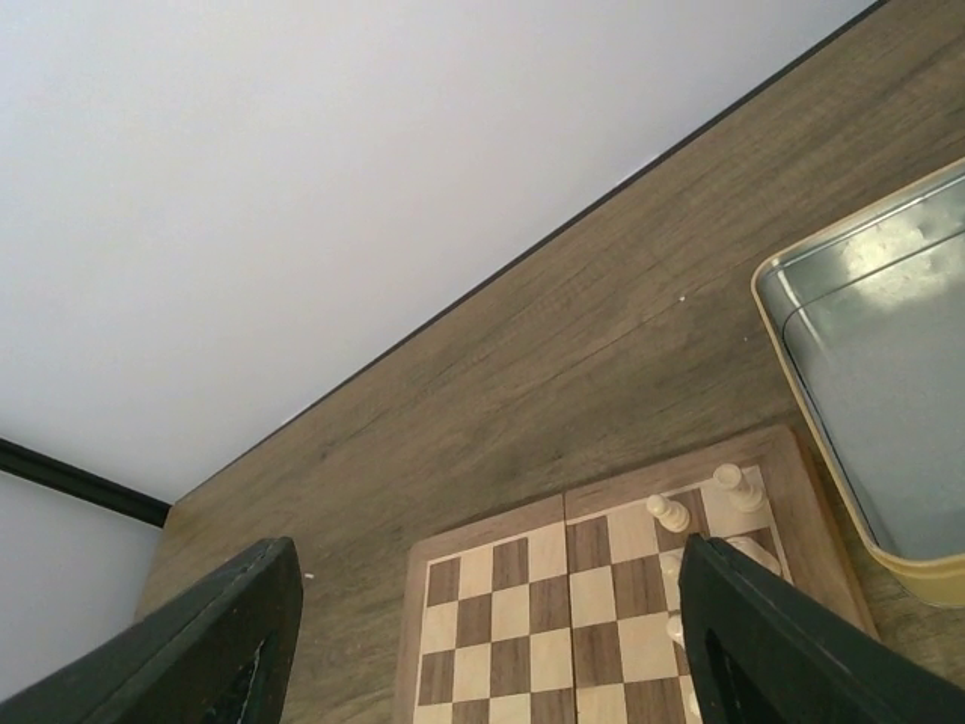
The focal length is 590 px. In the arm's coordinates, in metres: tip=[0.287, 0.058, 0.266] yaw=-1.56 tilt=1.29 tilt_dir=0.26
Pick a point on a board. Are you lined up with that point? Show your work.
Board: pixel (540, 604)
Spot straight below the gripper: below the image
Gap right in the image ≈ -0.145 m
Gap up in the image ≈ 0.098 m
Image right, in the arm's axes = (cos(yaw), sin(yaw)) = (cos(-1.56), sin(-1.56)) = (0.011, -1.000)
Image up, in the arm's axes = (-sin(yaw), cos(yaw)) = (1.000, 0.011)
Move = gap right · image right + gap up · image up = -0.145 · (0.011, -1.000) + 0.098 · (1.000, 0.011) = (0.096, 0.146) m
Goal = tip + move = (0.287, 0.058) + (0.096, 0.146) = (0.383, 0.204) m
Length of the move = √(0.096² + 0.146²) = 0.175 m
Lined up (within 0.02 m)? 0.175 ≥ 0.02, so no
